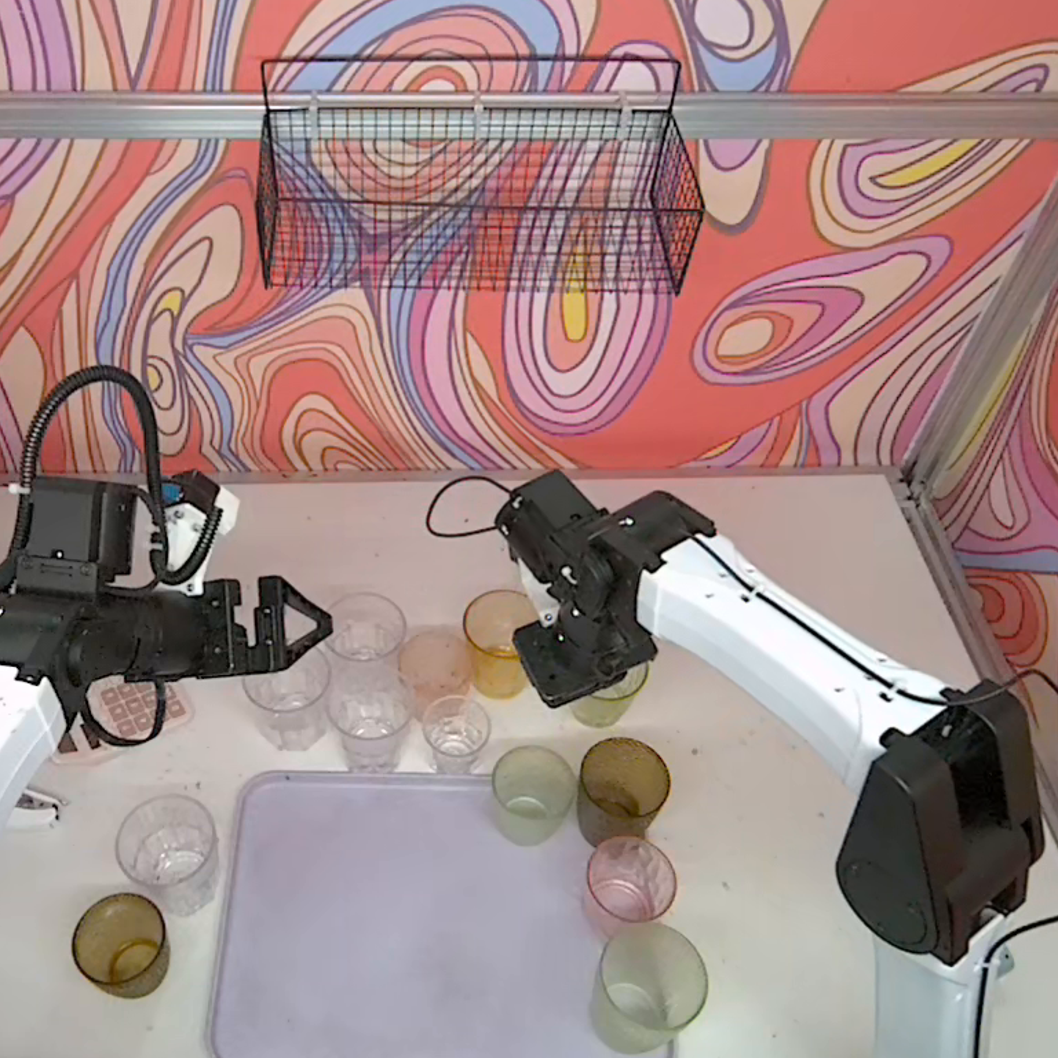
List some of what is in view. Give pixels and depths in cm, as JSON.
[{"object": "pale green frosted large cup", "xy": [650, 981], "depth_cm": 83.7}, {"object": "dark amber cup", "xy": [121, 944], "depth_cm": 85.7}, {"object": "clear cup", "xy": [365, 628], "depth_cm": 104.8}, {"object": "peach transparent cup", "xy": [434, 663], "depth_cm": 100.6}, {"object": "clear cup", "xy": [369, 706], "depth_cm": 100.5}, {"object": "clear cup near tray", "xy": [168, 843], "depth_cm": 91.6}]
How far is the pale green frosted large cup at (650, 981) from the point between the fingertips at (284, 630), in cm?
42.2
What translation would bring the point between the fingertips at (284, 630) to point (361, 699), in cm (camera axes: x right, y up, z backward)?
5.2, -7.9, -21.1
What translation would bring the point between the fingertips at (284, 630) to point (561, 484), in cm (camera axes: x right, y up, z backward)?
20.7, 10.9, 4.8
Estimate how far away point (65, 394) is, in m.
0.609
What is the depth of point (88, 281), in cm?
106.6
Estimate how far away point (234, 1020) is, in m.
0.834
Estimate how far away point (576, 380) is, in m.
1.166
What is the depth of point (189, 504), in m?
0.710
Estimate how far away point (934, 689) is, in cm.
53.1
